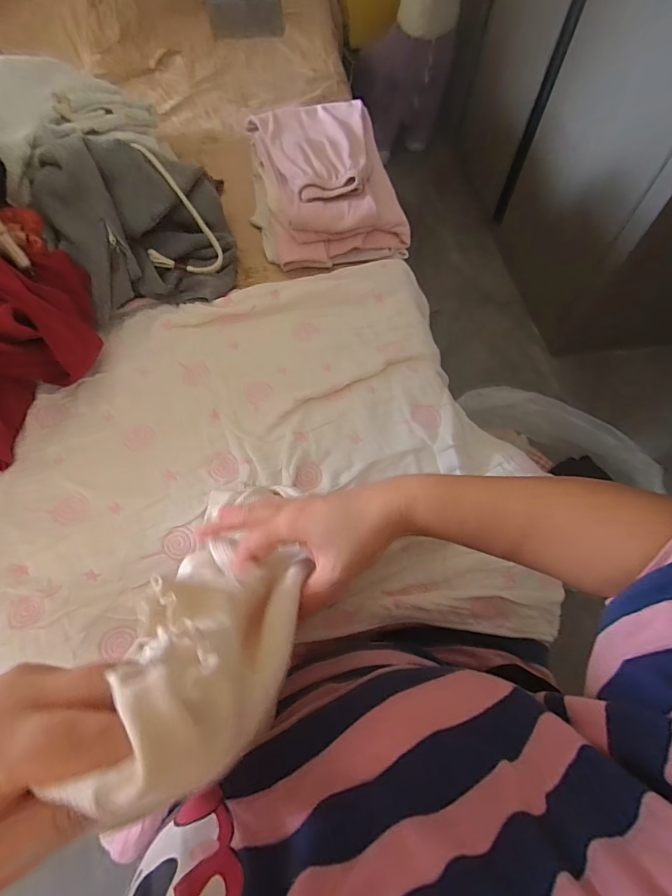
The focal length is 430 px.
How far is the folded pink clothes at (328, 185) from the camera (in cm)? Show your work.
Opposite edges: (328, 103), (328, 269)
Physical span ~ 29.1 cm
Apparent span = 269 - 103 = 166 px
Distance from the camera = focal length * physical span / apparent span = 430 * 29.1 / 166 = 75.4 cm
